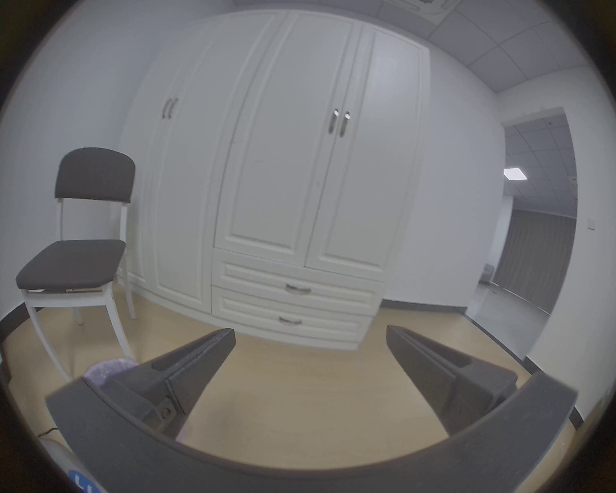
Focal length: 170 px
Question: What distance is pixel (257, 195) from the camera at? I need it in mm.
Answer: 617

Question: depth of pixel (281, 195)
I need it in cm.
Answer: 62.0

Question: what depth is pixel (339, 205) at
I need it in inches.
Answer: 25.0

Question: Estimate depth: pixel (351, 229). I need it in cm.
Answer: 65.7

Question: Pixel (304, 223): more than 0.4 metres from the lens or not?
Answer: yes

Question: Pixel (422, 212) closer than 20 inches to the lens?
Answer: no

